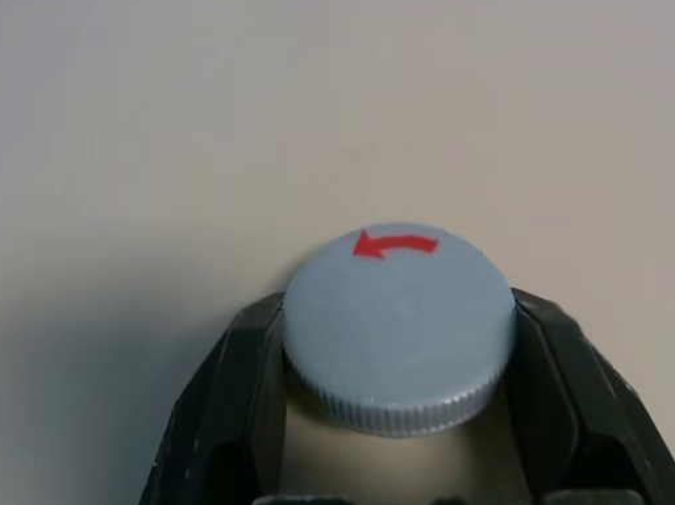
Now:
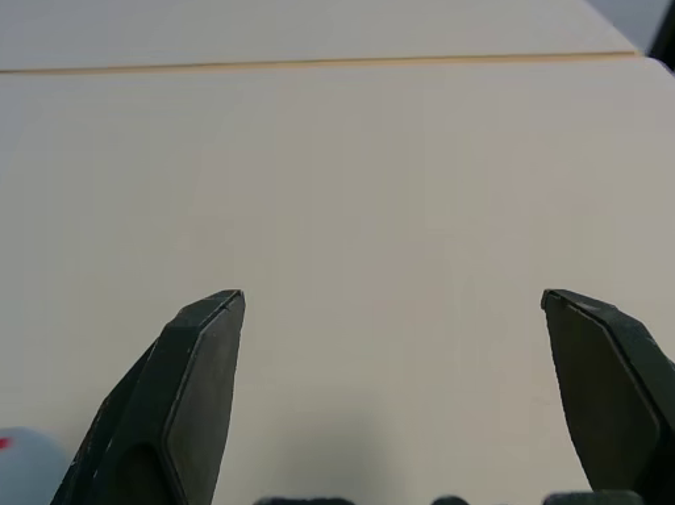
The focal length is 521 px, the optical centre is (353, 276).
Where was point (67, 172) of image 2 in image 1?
out of view
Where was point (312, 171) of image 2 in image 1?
out of view
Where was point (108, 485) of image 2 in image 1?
on the gripper
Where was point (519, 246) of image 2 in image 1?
out of view
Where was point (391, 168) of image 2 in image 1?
out of view
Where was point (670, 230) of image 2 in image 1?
out of view
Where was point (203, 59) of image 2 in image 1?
out of view
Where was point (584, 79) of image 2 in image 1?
out of view
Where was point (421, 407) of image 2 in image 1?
out of view
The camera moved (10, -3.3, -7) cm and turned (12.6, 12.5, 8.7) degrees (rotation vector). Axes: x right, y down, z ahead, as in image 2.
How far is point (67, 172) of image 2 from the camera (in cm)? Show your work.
In image 1: out of view, so can't triangulate
Depth by eye: about 30.5 cm
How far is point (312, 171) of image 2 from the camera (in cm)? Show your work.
In image 1: out of view, so can't triangulate
Depth by eye: about 31.1 cm
